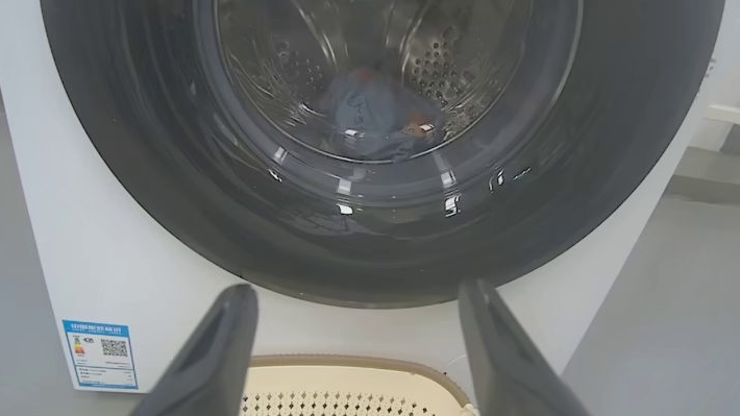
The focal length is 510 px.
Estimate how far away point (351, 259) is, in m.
0.442
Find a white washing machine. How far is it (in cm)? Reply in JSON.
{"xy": [222, 77], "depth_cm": 40.2}
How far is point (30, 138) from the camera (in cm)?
39.5
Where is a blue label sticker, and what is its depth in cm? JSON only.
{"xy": [97, 343], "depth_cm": 52.2}
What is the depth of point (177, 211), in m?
0.408
